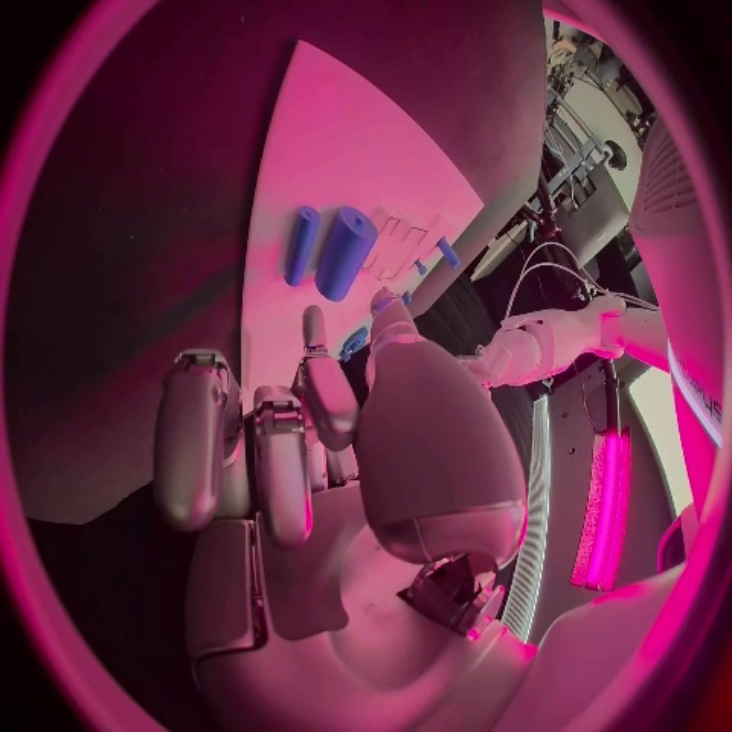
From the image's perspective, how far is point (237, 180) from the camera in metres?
0.08

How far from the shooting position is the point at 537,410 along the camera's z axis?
8.126 feet

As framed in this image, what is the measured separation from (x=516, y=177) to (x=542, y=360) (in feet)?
1.00

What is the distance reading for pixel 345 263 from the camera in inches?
5.73

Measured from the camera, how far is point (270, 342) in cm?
22.0

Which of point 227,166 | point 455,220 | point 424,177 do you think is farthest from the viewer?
point 455,220

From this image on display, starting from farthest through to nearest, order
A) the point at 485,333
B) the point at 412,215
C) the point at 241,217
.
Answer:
the point at 485,333, the point at 412,215, the point at 241,217

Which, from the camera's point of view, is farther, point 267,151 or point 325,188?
point 325,188

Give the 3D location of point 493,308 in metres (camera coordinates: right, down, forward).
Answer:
(1.839, -0.625, 2.465)

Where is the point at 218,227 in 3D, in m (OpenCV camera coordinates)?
(-0.081, -0.062, 0.090)

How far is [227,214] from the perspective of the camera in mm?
89

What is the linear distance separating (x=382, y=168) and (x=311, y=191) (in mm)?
58

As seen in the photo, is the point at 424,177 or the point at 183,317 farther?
the point at 424,177

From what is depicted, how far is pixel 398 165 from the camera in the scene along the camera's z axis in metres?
0.13

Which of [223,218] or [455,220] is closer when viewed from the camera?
[223,218]

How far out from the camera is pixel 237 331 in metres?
0.17

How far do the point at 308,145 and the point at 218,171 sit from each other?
0.160 ft

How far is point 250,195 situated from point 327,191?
0.169 feet

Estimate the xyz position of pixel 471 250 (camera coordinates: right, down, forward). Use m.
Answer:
(0.332, -0.274, 0.526)

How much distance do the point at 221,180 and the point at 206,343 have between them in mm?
115

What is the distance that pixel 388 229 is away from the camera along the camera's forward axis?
0.567ft

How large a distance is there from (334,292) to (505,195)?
0.46 m

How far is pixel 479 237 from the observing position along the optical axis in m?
0.46
